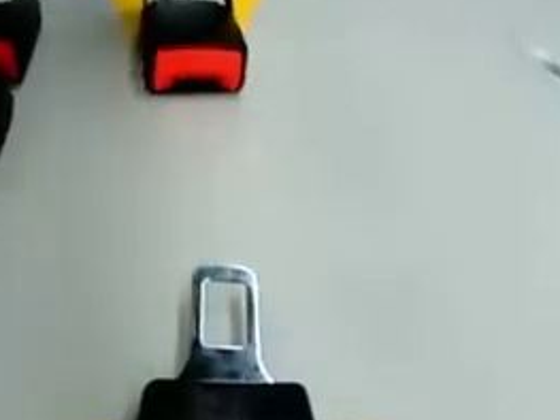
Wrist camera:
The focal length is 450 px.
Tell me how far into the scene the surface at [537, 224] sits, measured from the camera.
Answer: 22.2 centimetres.
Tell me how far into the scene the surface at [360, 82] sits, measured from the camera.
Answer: 26.4 centimetres.
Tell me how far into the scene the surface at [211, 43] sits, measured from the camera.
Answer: 20.3 centimetres.
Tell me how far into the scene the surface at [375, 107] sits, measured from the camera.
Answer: 24.9 centimetres.
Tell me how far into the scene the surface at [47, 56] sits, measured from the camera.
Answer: 22.5 centimetres.
